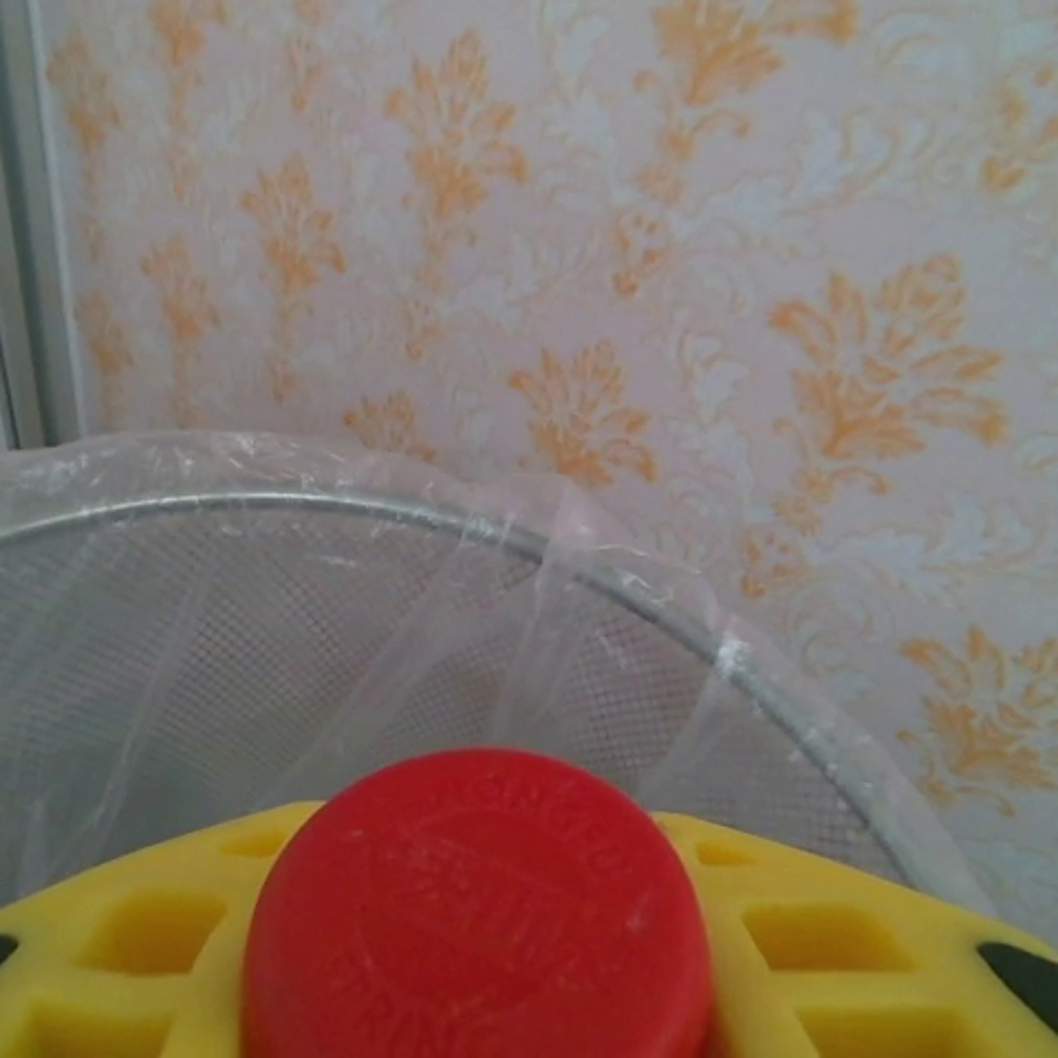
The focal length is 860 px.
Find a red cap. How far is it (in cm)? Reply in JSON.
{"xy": [477, 904], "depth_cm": 6.1}
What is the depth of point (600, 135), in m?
0.23
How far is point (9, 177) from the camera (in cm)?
41.6
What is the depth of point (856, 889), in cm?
7.2
